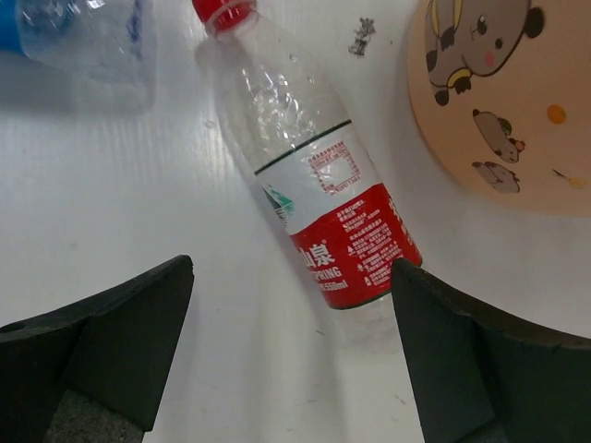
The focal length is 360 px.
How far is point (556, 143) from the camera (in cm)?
16.1
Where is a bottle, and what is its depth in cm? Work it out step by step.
Pixel: (280, 108)
Opposite edges: (261, 185), (355, 131)
Size in the image = sqrt((355 - 261)^2 + (185 - 131)^2) = 108 px
True size: about 5.8 cm
Depth = focal length * true size / size in the image = 360 * 5.8 / 108 = 19.3 cm
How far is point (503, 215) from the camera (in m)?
0.28
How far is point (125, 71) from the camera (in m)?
0.19
